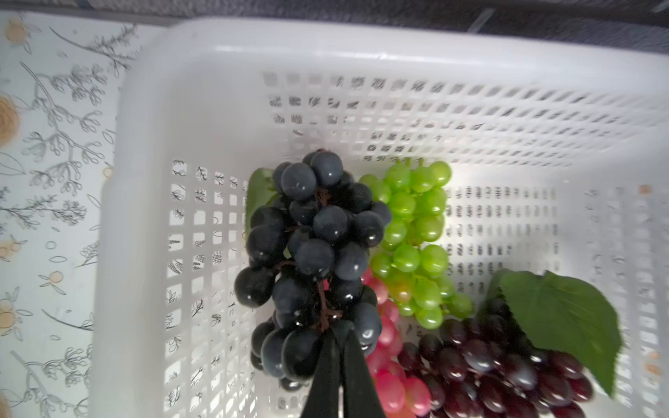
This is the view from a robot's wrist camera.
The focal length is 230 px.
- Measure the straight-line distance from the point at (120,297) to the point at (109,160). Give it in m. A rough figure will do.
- 0.15 metres
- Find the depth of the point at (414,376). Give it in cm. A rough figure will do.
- 16 centimetres
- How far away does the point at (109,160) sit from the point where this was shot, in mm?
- 184 millimetres
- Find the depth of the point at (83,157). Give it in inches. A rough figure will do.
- 7 inches
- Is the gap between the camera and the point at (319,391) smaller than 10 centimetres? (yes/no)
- yes
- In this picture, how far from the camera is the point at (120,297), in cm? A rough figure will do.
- 9 centimetres
